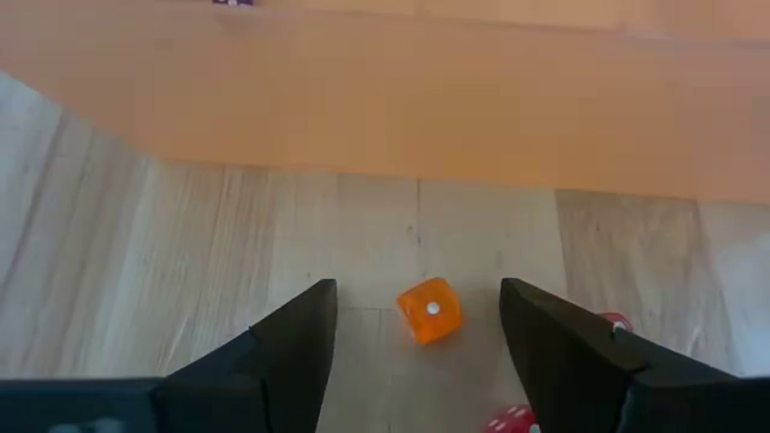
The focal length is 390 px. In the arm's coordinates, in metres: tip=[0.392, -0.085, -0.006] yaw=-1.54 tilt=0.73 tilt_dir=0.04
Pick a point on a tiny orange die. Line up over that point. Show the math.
Tiny orange die: at (430, 314)
Spot straight below the gripper: (423, 288)
Gap right in the image ≈ 0.002 m
Gap up in the image ≈ -0.008 m
Image right, in the arm's axes = (cos(yaw), sin(yaw)) = (cos(-1.54), sin(-1.54)) = (0.031, -1.000)
Image up, in the arm's axes = (-sin(yaw), cos(yaw)) = (1.000, 0.031)
Move = gap right × image right + gap up × image up = 0.002 × (0.031, -1.000) + (-0.008) × (1.000, 0.031) = (-0.008, -0.002) m
New position = tip + move = (0.392, -0.085) + (-0.008, -0.002) = (0.384, -0.087) m
Distance to move = √((-0.008)² + (-0.002)²) = 0.008 m
Lined up before moving (within 0.02 m)? 0.008 < 0.02, so yes
